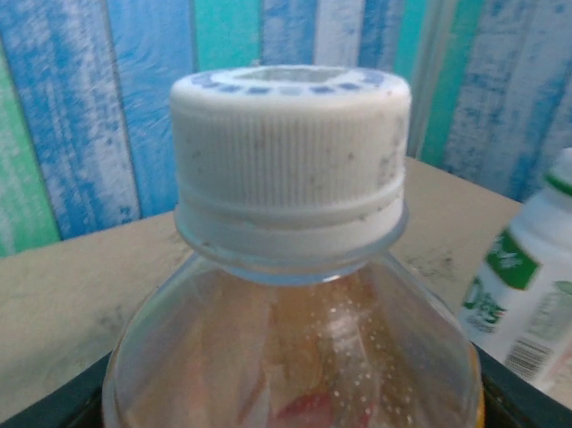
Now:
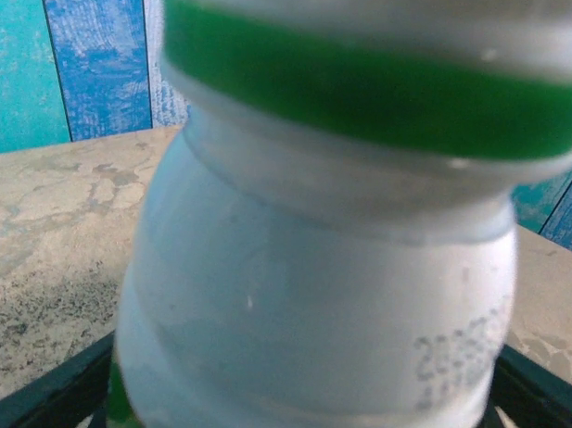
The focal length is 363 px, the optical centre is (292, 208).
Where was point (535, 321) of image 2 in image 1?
out of view
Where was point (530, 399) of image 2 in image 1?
on the gripper
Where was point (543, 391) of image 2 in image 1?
on the gripper
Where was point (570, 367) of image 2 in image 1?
out of view
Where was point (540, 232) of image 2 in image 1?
out of view
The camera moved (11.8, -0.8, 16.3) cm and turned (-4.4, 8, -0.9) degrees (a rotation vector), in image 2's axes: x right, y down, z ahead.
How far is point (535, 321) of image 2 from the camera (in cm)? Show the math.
Match in image 1: out of view, so can't triangulate
Depth by eye ≈ 27.1 cm
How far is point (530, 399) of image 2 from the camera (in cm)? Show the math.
Match in image 1: it moves with the camera, so can't triangulate
Depth by eye ≈ 6.3 cm
